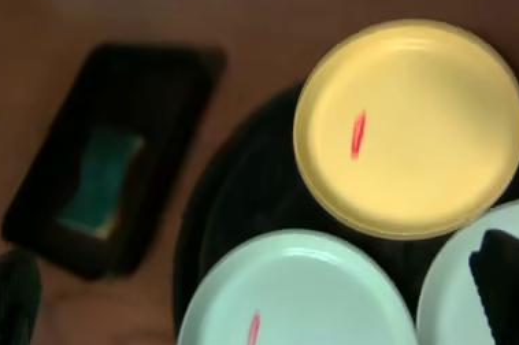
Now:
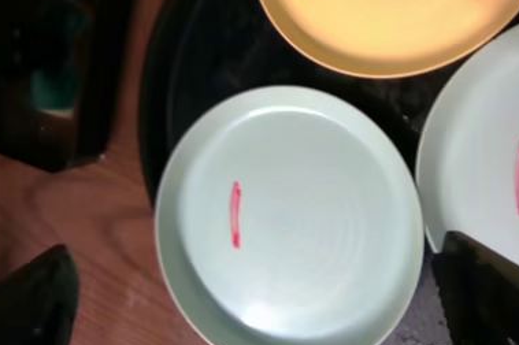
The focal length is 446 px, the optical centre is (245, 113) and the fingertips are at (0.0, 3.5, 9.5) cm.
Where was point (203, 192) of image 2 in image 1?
[225, 319]
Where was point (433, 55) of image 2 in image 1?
[432, 222]
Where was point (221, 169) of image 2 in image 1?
[244, 299]
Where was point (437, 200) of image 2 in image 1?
out of view
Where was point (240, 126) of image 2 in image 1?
[266, 263]
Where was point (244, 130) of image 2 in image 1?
[269, 267]
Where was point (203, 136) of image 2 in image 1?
[233, 267]
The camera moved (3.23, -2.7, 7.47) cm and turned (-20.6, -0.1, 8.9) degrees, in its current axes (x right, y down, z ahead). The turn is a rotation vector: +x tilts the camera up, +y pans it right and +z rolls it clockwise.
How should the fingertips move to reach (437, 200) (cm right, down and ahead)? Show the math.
In image 1: out of view, so can't triangulate
Depth ≈ 26.7 cm
Right of the camera = (x - centre x) · depth / focal length = (437 - 245) · 26.7 / 446 = 11.5 cm
Down from the camera = (y - centre y) · depth / focal length = (200 - 113) · 26.7 / 446 = 5.2 cm
Offset = (right, down, depth) - fingertips = (11.5, 5.2, 26.7) - (0.0, 3.5, 9.5) = (11.5, 1.7, 17.2) cm
If I closed now, would that point be between the fingertips? no
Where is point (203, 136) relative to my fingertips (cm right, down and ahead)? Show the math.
In image 1: (233, 267)
Lens distortion: small
Without the rotation = (233, 267) rotated by (20.6, 0.1, -8.9) degrees = (245, 101)
Parallax in x = 245 - 203 = 42 px
Pixels from centre = 245 - 245 = 0 px
Depth = (focal length · move right - pixels from centre · move ahead) / parallax = (446 · 3.23 - 0 · 7.47) / 42 = (1440.58 - 0) / 42 = 1440.58 / 42 = 34.3 cm
Right of the camera = (x - centre x) · depth / focal length = (203 - 245) · 34.3 / 446 = -3.2 cm
Down from the camera = (y - centre y) · depth / focal length = (136 - 113) · 34.3 / 446 = 1.8 cm
Offset = (right, down, depth) - fingertips = (-3.2, 1.8, 34.3) - (0.0, 3.5, 9.5) = (-3.2, -1.7, 24.8) cm
If I closed now, would that point be between the fingertips? no
